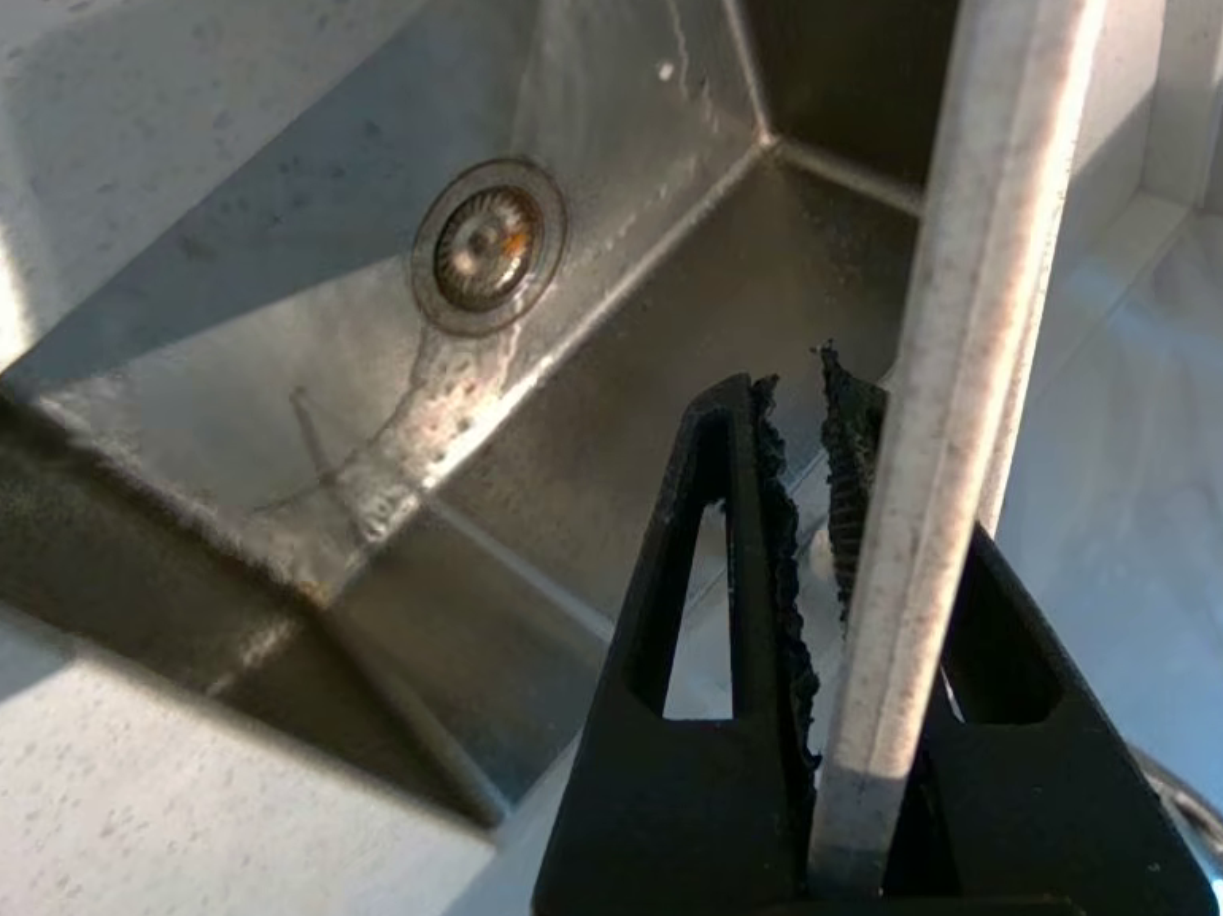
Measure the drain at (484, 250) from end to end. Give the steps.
Physical size ~ 11.6 cm
Edge pixels: (432, 321), (543, 173)
Size in pixels = sqrt((543 - 432)**2 + (321 - 173)**2) = 185 px
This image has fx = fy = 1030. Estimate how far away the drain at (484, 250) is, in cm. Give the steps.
Depth = focal length * physical size / size in pixels = 1030 * 11.6 / 185 = 64.6 cm
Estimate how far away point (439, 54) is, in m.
0.543
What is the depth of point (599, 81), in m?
0.633
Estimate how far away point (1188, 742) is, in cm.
60.6
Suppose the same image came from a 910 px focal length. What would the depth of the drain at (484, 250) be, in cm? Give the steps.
Depth = focal length * physical size / size in pixels = 910 * 11.6 / 185 = 57.1 cm
